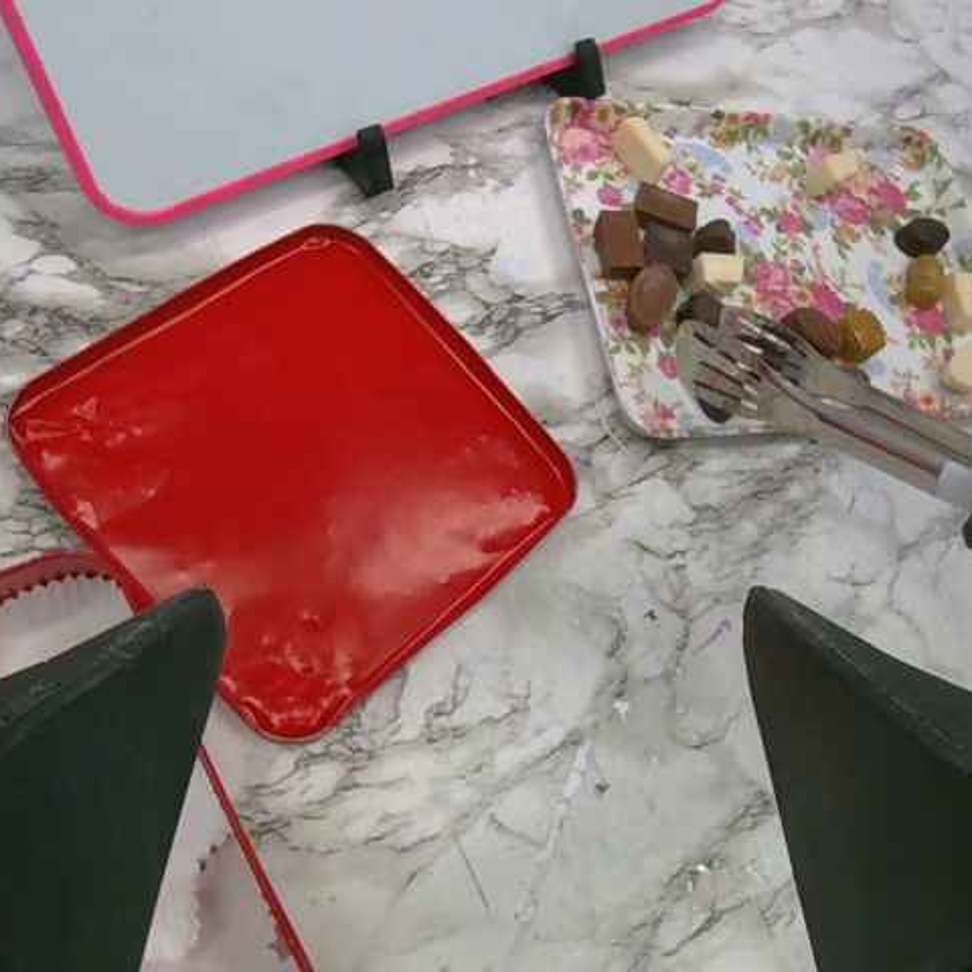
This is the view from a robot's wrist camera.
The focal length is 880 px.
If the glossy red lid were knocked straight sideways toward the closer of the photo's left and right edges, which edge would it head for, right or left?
left
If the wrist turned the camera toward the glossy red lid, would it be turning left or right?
left
